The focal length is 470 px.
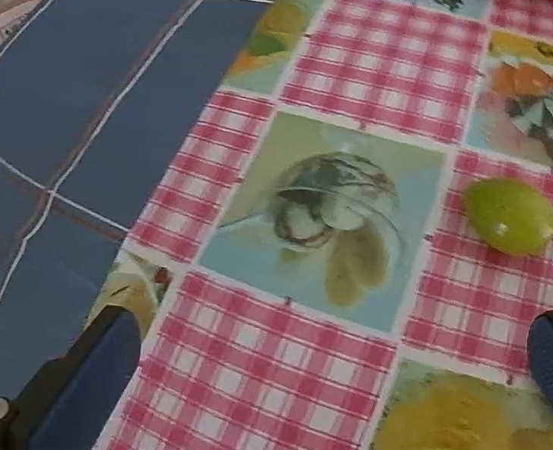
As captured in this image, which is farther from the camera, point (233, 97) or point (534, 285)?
point (233, 97)

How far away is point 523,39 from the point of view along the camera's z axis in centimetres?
29.5

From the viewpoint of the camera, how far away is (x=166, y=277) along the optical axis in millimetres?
267

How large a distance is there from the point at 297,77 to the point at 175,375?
0.686 ft

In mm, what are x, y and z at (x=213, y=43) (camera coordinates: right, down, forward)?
(-52, -142, 348)

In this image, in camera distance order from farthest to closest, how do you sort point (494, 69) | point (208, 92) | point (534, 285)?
1. point (208, 92)
2. point (494, 69)
3. point (534, 285)

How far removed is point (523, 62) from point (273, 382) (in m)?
0.268

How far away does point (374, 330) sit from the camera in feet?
0.766

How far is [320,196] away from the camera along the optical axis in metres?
0.273

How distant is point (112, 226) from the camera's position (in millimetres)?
289

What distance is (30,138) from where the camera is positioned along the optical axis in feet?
1.115

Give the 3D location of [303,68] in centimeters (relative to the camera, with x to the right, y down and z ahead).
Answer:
(1.8, -11.0, 31.5)

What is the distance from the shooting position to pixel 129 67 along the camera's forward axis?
0.354 meters

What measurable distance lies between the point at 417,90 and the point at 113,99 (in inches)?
8.96

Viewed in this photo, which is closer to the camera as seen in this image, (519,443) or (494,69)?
(519,443)

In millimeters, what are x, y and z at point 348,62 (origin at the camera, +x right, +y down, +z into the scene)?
(49, -113, 309)

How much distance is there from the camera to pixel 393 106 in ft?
0.943

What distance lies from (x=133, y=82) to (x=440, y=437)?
321 millimetres

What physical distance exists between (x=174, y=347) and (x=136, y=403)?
3.9 cm

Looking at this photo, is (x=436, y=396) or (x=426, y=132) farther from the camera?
(x=426, y=132)

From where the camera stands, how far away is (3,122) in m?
0.357

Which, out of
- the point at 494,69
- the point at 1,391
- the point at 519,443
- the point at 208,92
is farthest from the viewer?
the point at 208,92

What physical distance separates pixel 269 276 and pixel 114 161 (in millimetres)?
143
